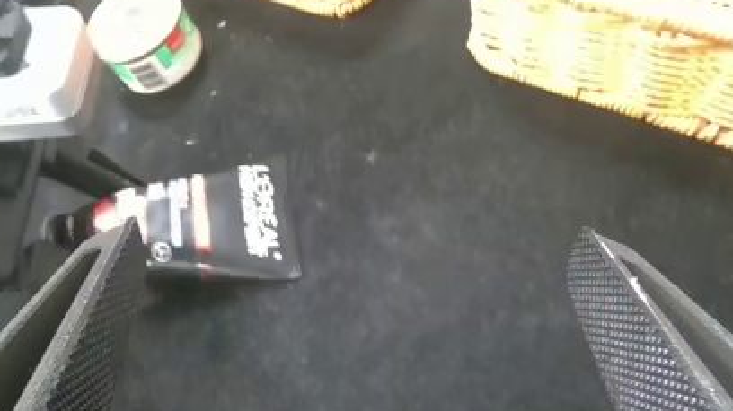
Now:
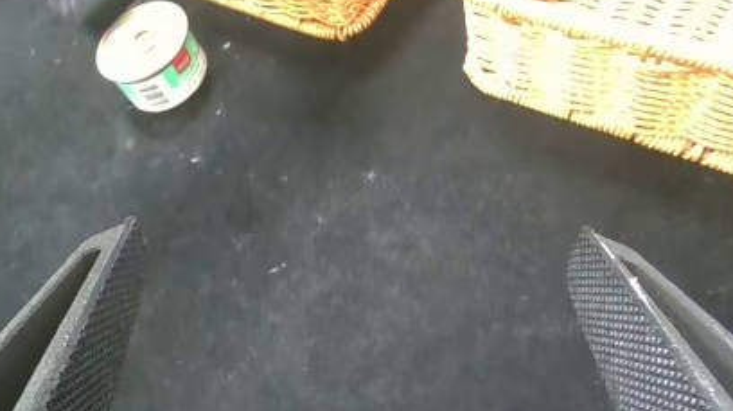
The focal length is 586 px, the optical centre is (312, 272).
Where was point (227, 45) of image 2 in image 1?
[222, 24]
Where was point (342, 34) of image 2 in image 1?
[341, 11]
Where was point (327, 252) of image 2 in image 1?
[327, 237]
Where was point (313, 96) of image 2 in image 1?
[311, 75]
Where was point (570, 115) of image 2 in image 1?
[579, 94]
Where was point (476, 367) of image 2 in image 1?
[481, 356]
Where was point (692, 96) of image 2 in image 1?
[709, 71]
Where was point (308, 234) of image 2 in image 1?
[306, 219]
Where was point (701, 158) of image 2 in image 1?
[716, 138]
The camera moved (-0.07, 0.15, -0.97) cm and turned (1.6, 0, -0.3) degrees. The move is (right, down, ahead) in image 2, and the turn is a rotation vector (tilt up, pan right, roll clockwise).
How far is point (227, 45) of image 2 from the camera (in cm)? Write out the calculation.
Match in image 1: (222, 24)
Lens distortion: small
Corrected for the turn = (222, 24) rotated by (-1.6, 0, 0.3) degrees = (224, 43)
Parallax in x = 224 - 227 = -3 px, too small to triangulate
Estimated depth ≈ 40.6 cm
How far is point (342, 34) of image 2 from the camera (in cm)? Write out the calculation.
Match in image 1: (341, 11)
Lens distortion: small
Corrected for the turn = (341, 11) rotated by (-1.6, 0, 0.3) degrees = (342, 31)
Parallax in y = 31 - 34 = -3 px, too small to triangulate
Estimated depth ≈ 36.7 cm
